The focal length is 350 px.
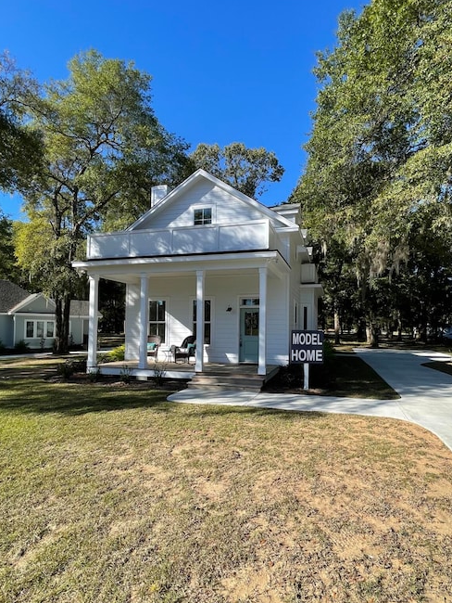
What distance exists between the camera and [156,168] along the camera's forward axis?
2069 centimetres

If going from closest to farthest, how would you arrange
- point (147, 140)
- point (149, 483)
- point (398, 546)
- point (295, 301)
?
1. point (398, 546)
2. point (149, 483)
3. point (295, 301)
4. point (147, 140)

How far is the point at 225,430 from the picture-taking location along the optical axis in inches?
231

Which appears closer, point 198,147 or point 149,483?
point 149,483

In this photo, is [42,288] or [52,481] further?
[42,288]

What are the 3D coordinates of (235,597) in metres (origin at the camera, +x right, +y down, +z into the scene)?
(0.07, 2.00, 2.28)

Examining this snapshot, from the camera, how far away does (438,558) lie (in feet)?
8.58

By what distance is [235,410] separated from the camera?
7.30m

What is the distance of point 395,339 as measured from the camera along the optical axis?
4508 centimetres

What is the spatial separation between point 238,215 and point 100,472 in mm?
9935

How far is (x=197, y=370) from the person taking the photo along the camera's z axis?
34.0 feet

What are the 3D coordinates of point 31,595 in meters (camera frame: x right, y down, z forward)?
(-1.30, 1.97, 2.35)

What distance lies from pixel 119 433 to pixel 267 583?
392 cm

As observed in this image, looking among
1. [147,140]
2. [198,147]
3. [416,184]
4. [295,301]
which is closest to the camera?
[416,184]

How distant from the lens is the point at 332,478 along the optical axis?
159 inches

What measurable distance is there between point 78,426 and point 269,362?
691 cm

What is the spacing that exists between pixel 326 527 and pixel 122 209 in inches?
810

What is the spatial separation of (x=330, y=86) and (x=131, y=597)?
16647mm

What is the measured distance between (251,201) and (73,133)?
13.2 metres

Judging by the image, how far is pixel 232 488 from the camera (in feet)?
12.5

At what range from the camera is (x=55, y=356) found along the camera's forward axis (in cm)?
2063

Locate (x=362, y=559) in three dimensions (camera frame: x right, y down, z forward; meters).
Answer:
(1.08, 2.03, 2.62)
